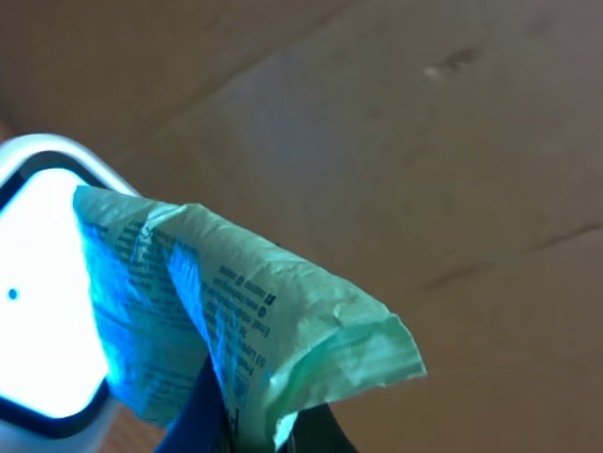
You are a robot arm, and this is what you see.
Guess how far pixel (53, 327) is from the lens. 134 millimetres
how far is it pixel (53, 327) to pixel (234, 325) 92 millimetres
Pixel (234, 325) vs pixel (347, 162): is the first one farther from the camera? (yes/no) no
